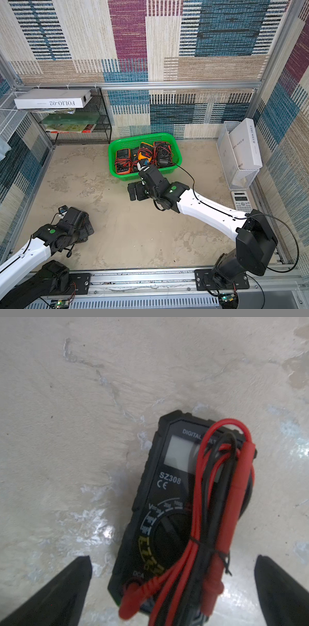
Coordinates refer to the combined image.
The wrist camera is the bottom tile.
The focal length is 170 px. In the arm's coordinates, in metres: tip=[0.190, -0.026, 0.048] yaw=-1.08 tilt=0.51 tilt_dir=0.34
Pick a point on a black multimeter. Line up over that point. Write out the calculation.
Black multimeter: pixel (175, 488)
Going straight down, the gripper lands at: (175, 565)
Gap right in the picture ≈ 0.001 m
Gap up in the picture ≈ 0.038 m
Picture right, in the arm's axes = (cos(yaw), sin(yaw)) = (cos(-1.08), sin(-1.08)) = (0.471, -0.882)
Picture up, in the arm's axes = (-sin(yaw), cos(yaw)) = (0.882, 0.471)
Move = gap right * picture right + gap up * picture up = 0.001 * (0.471, -0.882) + 0.038 * (0.882, 0.471) = (0.034, 0.017) m
New position = tip + move = (0.190, -0.026) + (0.034, 0.017) = (0.224, -0.009) m
Length of the move = sqrt(0.034^2 + 0.017^2) = 0.038 m
Lined up to begin with (within 0.02 m)? 0.038 >= 0.02, so no
